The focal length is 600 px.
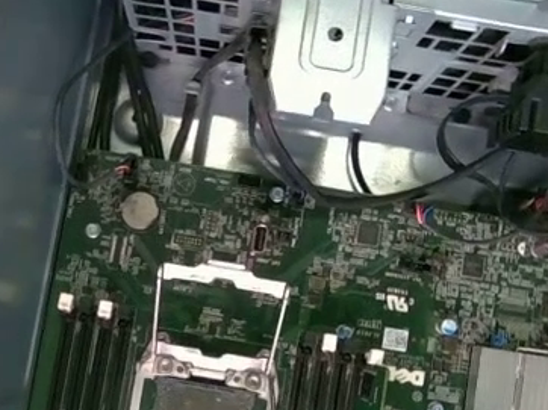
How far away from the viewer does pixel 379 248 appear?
32.9 cm

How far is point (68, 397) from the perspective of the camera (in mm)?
296

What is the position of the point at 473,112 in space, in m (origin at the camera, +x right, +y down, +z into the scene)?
(0.113, -0.052, 0.364)

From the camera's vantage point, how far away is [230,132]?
0.347m

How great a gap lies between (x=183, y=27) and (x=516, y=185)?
197 millimetres

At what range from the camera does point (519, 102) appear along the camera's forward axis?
0.273 meters

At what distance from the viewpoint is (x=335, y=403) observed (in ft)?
1.002

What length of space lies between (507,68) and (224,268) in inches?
6.58

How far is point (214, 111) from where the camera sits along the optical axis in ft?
1.145

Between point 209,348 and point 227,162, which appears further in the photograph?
point 227,162

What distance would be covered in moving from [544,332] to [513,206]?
0.069 m

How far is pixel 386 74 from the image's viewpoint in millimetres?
260

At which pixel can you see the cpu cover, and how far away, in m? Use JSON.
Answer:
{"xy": [197, 276], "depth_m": 0.275}

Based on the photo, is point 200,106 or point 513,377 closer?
point 513,377

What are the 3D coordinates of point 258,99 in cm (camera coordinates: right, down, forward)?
(-0.7, -4.5, 26.3)

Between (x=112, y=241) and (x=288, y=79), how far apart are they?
5.15 inches

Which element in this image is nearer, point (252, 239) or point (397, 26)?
point (397, 26)

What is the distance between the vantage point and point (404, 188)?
35.1cm
